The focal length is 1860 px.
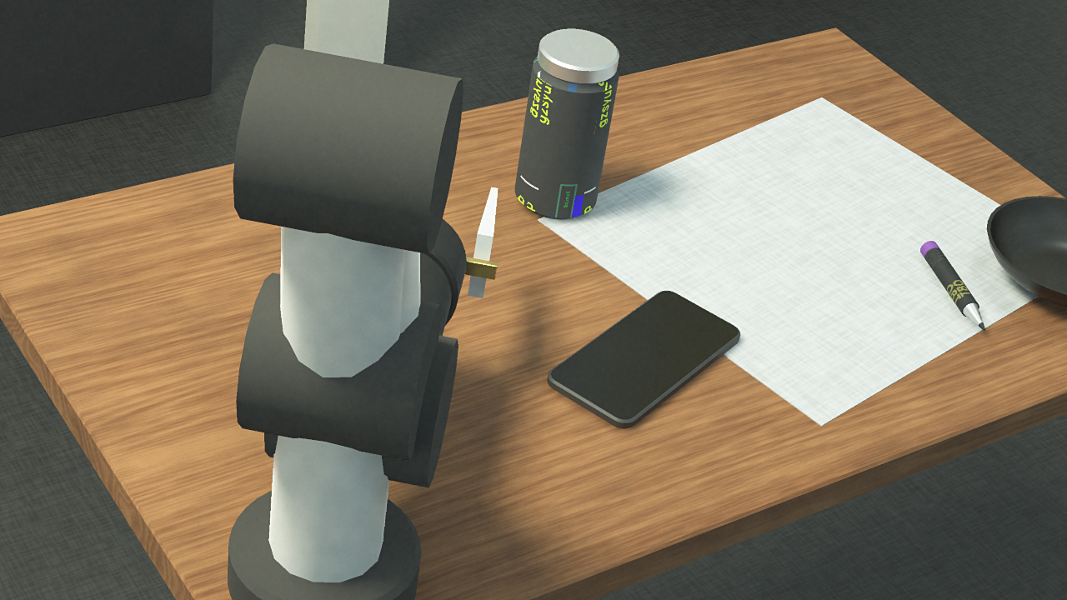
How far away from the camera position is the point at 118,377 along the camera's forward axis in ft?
4.18

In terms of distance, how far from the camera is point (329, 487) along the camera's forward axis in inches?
41.49

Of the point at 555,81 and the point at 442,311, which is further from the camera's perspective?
the point at 555,81

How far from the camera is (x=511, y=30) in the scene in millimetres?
3266

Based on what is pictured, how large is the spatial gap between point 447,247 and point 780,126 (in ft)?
1.75

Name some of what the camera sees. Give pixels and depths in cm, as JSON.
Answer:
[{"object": "jar", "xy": [567, 123], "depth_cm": 143.0}]

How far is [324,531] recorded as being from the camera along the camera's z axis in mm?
1075

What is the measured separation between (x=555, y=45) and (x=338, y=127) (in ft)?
1.85

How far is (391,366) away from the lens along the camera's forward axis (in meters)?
1.00

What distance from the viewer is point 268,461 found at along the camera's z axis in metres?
1.23

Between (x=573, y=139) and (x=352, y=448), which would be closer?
(x=352, y=448)

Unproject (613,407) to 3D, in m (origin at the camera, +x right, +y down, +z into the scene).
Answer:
(0.056, 0.076, 1.302)

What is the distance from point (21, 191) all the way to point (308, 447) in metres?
1.79

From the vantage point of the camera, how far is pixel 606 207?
1.51m

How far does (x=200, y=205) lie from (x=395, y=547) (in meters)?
0.42

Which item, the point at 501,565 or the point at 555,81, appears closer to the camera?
the point at 501,565

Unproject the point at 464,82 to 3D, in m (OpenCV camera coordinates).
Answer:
(-0.115, -0.364, 3.106)

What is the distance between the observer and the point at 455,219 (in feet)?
4.84
